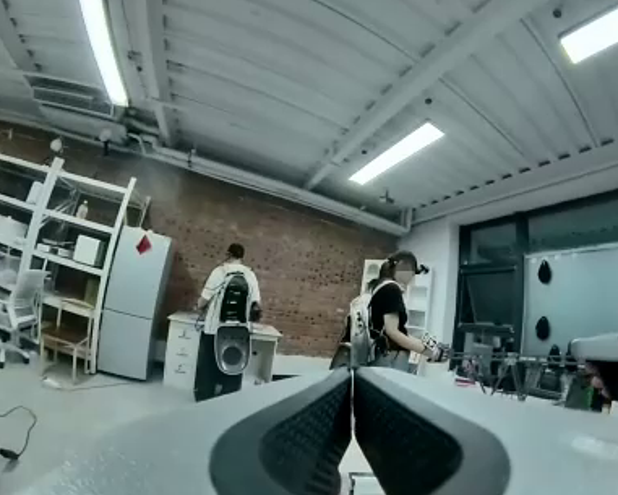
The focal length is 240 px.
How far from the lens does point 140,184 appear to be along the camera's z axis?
9.702 feet

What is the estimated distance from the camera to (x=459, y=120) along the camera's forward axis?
5.966ft

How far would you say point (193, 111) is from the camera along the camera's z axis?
2.443 m

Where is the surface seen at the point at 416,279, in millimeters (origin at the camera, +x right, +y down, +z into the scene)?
(1532, 478, 3283)

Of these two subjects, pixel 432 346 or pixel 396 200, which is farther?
pixel 396 200

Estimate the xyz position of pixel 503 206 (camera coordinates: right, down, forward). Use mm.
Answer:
(2466, -531, 2500)

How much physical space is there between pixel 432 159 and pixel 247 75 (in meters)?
2.131

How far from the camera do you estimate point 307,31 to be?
141.7cm

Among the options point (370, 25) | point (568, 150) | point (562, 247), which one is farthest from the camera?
point (562, 247)

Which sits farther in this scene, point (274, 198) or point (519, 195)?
point (274, 198)

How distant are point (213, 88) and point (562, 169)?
3.703 meters

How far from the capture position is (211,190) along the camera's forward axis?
129.47 inches

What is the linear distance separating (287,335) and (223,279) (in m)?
1.518

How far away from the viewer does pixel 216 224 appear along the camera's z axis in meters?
3.258

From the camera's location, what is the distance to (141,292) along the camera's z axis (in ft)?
7.581

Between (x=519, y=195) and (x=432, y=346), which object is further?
(x=519, y=195)

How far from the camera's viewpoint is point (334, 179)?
3442mm

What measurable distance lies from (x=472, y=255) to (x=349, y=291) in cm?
201.1

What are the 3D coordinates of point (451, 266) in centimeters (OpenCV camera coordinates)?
(203.9, 28.8, 312.6)

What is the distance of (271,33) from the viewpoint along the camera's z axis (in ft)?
4.855

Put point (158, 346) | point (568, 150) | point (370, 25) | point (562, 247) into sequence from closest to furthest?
point (370, 25) → point (568, 150) → point (562, 247) → point (158, 346)

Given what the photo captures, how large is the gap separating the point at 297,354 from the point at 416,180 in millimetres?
2957

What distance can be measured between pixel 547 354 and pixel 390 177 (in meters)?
2.936
